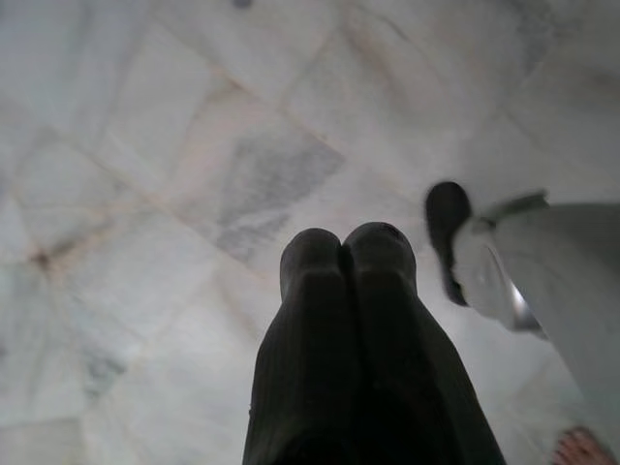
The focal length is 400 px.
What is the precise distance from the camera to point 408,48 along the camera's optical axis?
58.3cm

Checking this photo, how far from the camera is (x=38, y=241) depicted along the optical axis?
714 millimetres

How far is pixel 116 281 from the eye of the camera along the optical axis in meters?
0.698

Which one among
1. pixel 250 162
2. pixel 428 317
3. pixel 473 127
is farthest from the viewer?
pixel 250 162

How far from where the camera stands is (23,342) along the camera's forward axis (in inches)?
29.71

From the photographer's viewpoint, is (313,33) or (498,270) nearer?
(498,270)

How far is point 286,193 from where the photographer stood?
636 millimetres

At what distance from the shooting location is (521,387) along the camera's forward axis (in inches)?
24.40

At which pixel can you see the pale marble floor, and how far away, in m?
[144, 194], 0.669 m

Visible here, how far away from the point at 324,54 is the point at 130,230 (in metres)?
0.438

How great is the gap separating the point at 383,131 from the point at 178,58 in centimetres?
35.1

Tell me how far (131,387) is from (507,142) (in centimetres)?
77.3

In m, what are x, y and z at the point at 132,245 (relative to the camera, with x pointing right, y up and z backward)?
(-0.316, -0.021, -0.684)

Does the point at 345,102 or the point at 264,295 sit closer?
the point at 345,102

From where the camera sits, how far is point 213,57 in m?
0.624

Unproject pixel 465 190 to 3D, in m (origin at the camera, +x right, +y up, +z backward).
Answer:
(0.234, 0.066, -0.598)

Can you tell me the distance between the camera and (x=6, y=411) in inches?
31.20

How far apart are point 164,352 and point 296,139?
17.46 inches
